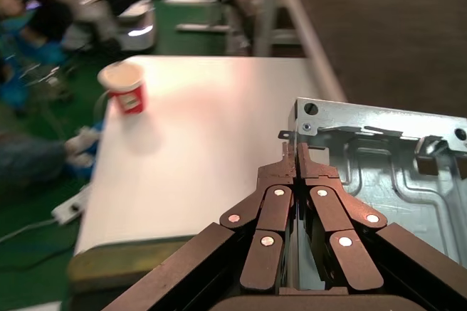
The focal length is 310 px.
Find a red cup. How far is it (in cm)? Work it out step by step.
Position in the image: (120, 75)
Opposite edges: (118, 61), (124, 113)
Size in the image = √((124 - 118)² + (113 - 61)²) = 52 px
True size ≈ 11.7 cm
Depth = focal length × true size / size in the image = 310 × 11.7 / 52 = 69.8 cm
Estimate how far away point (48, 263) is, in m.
1.298
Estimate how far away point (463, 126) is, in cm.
17.1
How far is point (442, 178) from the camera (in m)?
0.167
